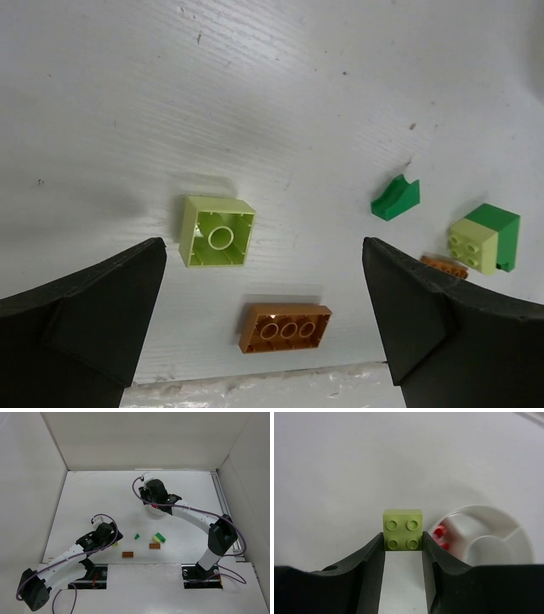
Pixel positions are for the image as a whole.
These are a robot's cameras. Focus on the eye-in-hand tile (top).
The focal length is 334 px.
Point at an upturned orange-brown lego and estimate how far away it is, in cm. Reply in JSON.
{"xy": [285, 326], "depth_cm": 22.5}
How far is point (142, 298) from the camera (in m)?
0.127
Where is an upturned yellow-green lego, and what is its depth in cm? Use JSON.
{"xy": [217, 231], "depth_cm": 17.1}
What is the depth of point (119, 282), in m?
0.109
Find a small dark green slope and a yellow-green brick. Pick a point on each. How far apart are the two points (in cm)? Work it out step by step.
Small dark green slope: at (395, 197), depth ≈ 23.1 cm
Yellow-green brick: at (473, 246), depth ≈ 27.4 cm
Offset across the image ≈ 9.0 cm
Depth offset = 27.4 - 23.1 = 4.3 cm
Straight-line distance = √(offset across the image² + depth offset²) = √(9.0² + 4.3²) = 10.0 cm
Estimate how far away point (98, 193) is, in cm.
15.3
